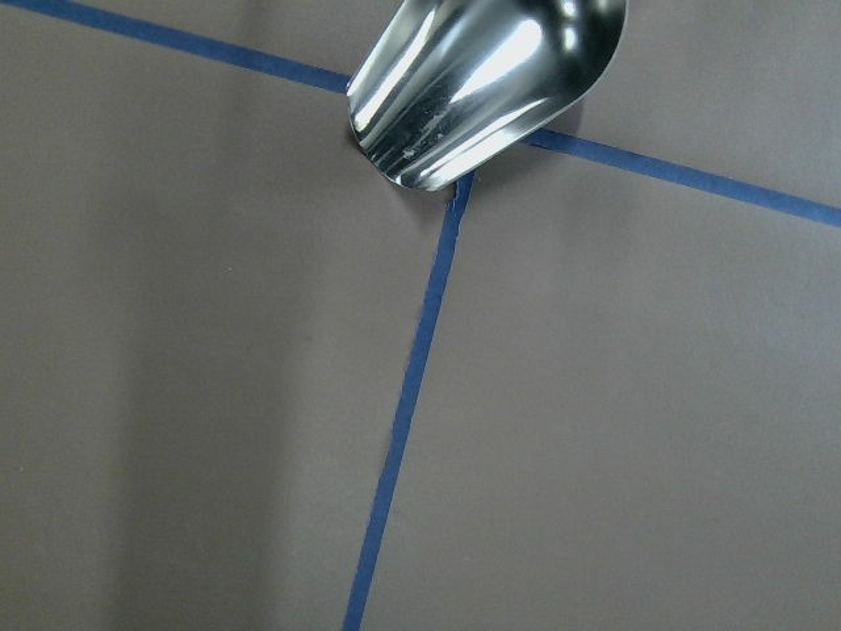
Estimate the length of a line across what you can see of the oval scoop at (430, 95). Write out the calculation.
Real span ≈ 11.9 cm
Edge pixels: (347, 95), (582, 95)
Span in the image = 582 - 347 = 235 px
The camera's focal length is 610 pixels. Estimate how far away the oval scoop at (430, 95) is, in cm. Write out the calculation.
Depth = focal length * real span / span in the image = 610 * 11.9 / 235 = 30.9 cm
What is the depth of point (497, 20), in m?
0.30
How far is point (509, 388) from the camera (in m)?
0.34
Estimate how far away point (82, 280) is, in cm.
32.6
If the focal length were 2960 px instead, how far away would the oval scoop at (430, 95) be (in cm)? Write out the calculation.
Depth = focal length * real span / span in the image = 2960 * 11.9 / 235 = 149.9 cm
